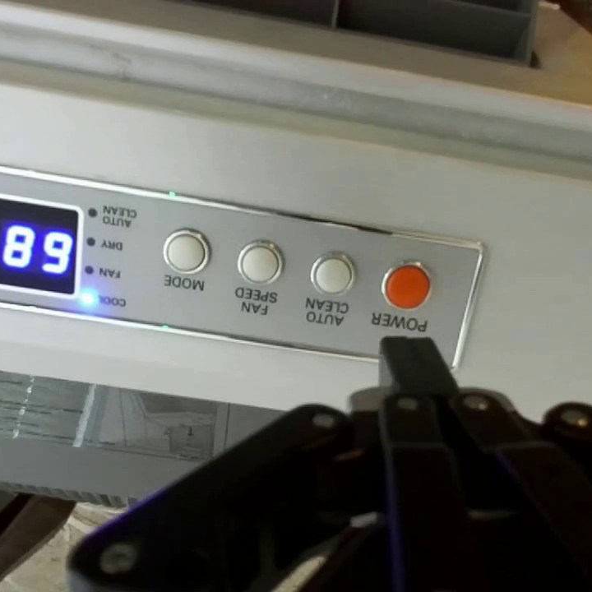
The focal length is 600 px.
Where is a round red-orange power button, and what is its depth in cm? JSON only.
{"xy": [407, 280], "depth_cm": 21.0}
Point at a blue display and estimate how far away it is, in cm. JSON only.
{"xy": [16, 241], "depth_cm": 20.5}
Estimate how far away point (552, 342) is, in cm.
21.9
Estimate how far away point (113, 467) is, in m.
0.30
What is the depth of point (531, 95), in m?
0.20
